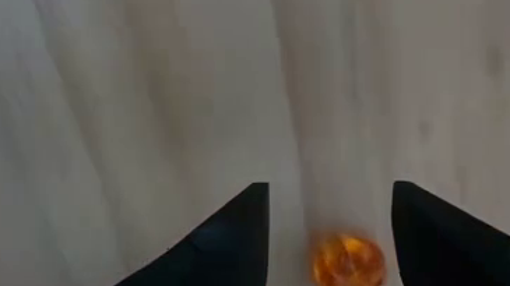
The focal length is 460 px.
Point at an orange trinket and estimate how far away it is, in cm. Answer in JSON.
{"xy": [347, 268], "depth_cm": 14.6}
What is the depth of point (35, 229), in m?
0.13
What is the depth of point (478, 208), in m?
0.16
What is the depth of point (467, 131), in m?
0.15
